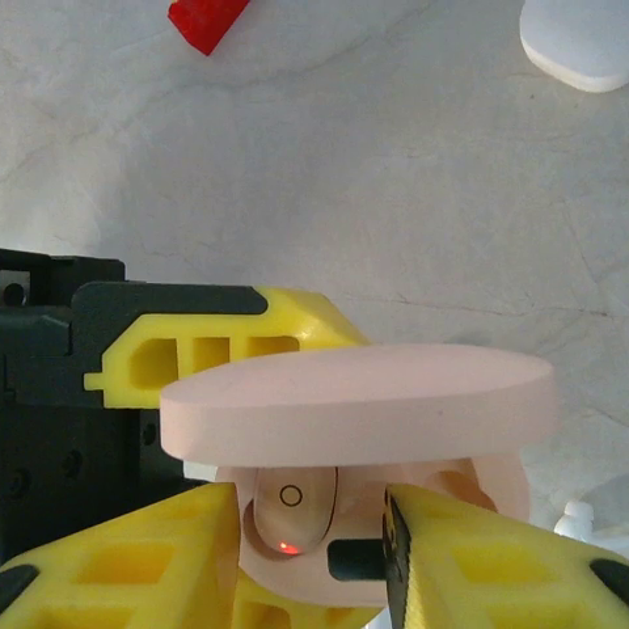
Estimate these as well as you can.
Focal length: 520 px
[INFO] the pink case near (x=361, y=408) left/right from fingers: right 6 millimeters
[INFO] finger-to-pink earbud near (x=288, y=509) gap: 4 millimeters
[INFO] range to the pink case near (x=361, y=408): 61 millimeters
